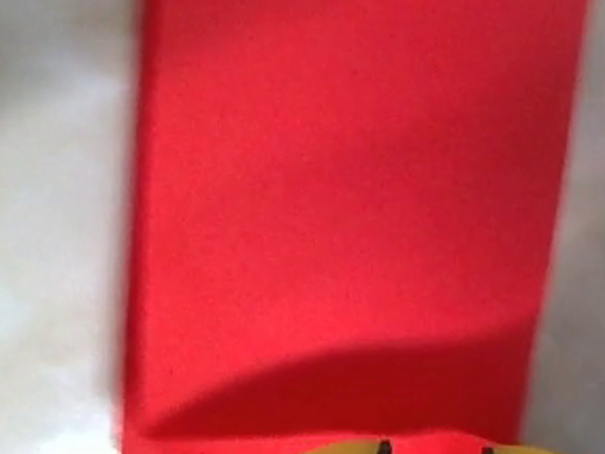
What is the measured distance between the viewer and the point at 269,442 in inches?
6.66

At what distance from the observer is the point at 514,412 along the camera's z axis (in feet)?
0.671

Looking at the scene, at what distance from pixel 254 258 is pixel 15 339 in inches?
1.63

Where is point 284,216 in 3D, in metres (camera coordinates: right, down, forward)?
(-0.003, -0.002, 0.159)

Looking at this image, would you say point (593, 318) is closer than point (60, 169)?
No

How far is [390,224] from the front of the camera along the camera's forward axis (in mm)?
171

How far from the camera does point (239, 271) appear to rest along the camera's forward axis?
15.7 centimetres

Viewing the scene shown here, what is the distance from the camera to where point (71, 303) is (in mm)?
145

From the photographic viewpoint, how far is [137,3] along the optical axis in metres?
0.138

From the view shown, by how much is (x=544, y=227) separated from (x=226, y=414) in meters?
0.085

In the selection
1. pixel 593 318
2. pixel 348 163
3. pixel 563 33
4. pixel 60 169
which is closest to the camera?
pixel 60 169

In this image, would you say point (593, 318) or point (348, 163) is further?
point (593, 318)

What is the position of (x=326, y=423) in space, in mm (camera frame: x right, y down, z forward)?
(5, 40, 175)

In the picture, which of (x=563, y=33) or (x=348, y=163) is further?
(x=563, y=33)

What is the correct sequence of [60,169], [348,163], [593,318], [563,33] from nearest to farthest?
[60,169] → [348,163] → [563,33] → [593,318]

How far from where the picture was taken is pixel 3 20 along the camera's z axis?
12.9 cm

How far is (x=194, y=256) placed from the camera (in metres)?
0.152

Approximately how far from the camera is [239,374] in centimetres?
16.2

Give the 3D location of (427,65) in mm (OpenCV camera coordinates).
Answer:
(25, -33, 166)

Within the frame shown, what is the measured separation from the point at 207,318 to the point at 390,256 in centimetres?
4.0

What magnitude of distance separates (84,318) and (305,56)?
0.059m

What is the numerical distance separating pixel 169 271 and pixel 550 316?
103 millimetres

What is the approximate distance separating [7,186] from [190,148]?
0.095 ft
